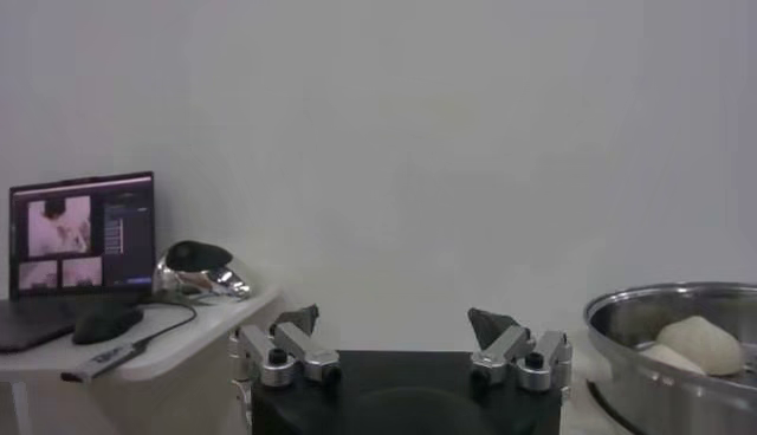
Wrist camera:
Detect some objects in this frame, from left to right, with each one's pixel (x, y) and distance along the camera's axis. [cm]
1. black laptop: [77, 247], 81.6 cm
2. black computer mouse: [108, 322], 55.4 cm
3. metal steamer pot: [649, 397], 31.1 cm
4. white steamed bun: [659, 352], 37.8 cm
5. white steamed bun: [711, 348], 41.2 cm

